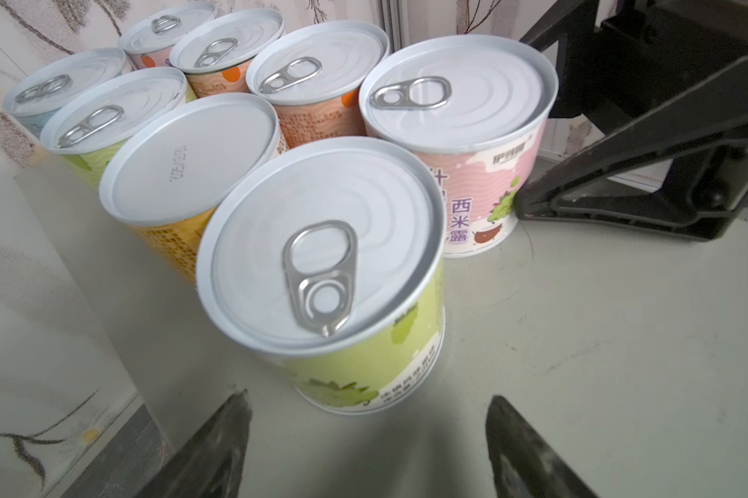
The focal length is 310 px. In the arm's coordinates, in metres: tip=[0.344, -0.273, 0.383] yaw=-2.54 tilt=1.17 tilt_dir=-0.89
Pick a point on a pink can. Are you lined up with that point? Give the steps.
Pink can: pixel (457, 96)
Going straight down, the gripper lands at: (363, 407)
Offset right in the image ≈ 0.044 m
Offset up in the image ≈ 0.095 m
Image right, in the arm's axes = (cos(yaw), sin(yaw)) = (cos(-2.54), sin(-2.54)) = (-0.824, -0.566)
Image up, in the arm's axes = (-sin(yaw), cos(yaw)) = (0.566, -0.824)
Move = offset right × image right + offset up × image up = 0.044 × (-0.824, -0.566) + 0.095 × (0.566, -0.824) = (0.018, -0.103) m
Target = tip + move = (0.344, -0.273) + (0.018, -0.103) = (0.362, -0.376) m
Length of the move = √(0.018² + (-0.103)²) = 0.105 m
Lined up (within 0.02 m)? 0.105 ≥ 0.02, so no
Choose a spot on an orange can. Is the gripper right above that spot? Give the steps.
Orange can: pixel (307, 73)
Going straight down, the gripper lands at: (363, 407)
Offset right in the image ≈ -0.021 m
Offset up in the image ≈ 0.133 m
Image right, in the arm's axes = (cos(yaw), sin(yaw)) = (cos(-2.54), sin(-2.54)) = (-0.824, -0.566)
Image up, in the arm's axes = (-sin(yaw), cos(yaw)) = (0.566, -0.824)
Move = offset right × image right + offset up × image up = -0.021 × (-0.824, -0.566) + 0.133 × (0.566, -0.824) = (0.093, -0.098) m
Target = tip + move = (0.344, -0.273) + (0.093, -0.098) = (0.437, -0.371) m
Length of the move = √(0.093² + (-0.098)²) = 0.135 m
Lined up (within 0.02 m)? 0.135 ≥ 0.02, so no
